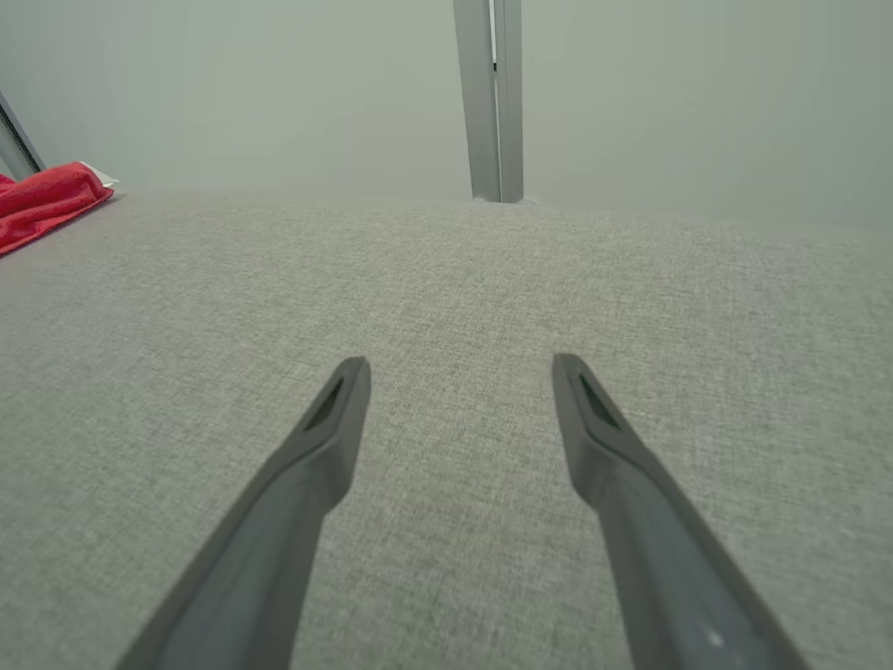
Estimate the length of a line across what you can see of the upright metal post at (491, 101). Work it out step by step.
True size ≈ 7.0 cm
Endpoints: (463, 101), (522, 101)
Size in pixels = 522 − 463 = 59 px
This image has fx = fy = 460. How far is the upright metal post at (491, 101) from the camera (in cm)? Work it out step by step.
Distance = focal length × true size ÷ size in pixels = 460 × 7.0 ÷ 59 = 54.6 cm
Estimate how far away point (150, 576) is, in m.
0.119
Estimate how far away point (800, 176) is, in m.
0.457
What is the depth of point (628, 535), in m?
0.069
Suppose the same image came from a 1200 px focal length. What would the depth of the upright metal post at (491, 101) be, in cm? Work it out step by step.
Distance = focal length × true size ÷ size in pixels = 1200 × 7.0 ÷ 59 = 142.4 cm
